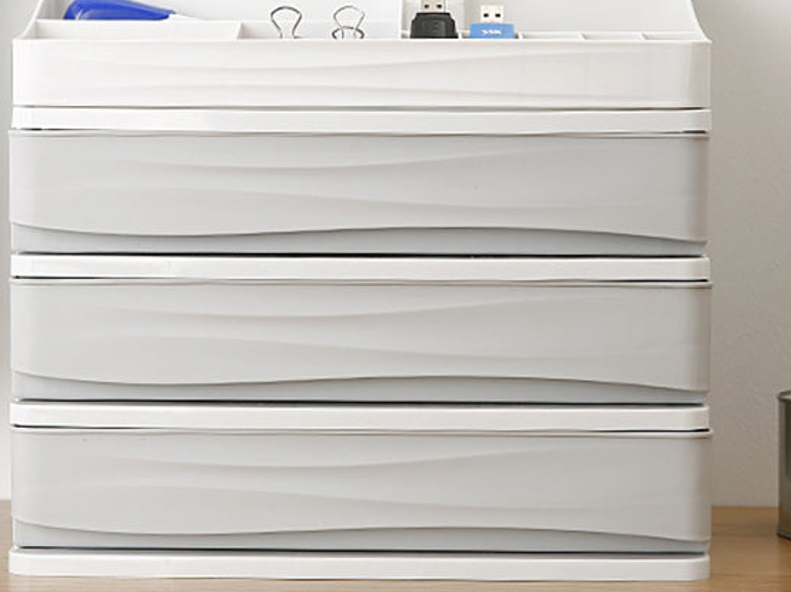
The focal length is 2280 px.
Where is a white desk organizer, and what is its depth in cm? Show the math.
Location: (359, 288)
Endpoints: (16, 288), (708, 288)
Size in pixels = 708 - 16 = 692 px
Real size ≈ 30.5 cm
Distance from the camera = focal length * real size / size in pixels = 2280 * 30.5 / 692 = 100.5 cm
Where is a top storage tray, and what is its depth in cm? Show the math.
Location: (368, 69)
Endpoints: (13, 52), (705, 52)
Size in pixels = 705 - 13 = 692 px
Real size ≈ 30.5 cm
Distance from the camera = focal length * real size / size in pixels = 2280 * 30.5 / 692 = 100.5 cm
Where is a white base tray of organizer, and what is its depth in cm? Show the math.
Location: (341, 565)
Endpoints: (9, 565), (707, 571)
Size in pixels = sqrt((707 - 9)^2 + (571 - 565)^2) = 698 px
Real size ≈ 30.8 cm
Distance from the camera = focal length * real size / size in pixels = 2280 * 30.8 / 698 = 100.6 cm
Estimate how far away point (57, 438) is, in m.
1.006
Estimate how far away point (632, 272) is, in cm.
100.2
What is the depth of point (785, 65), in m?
1.140
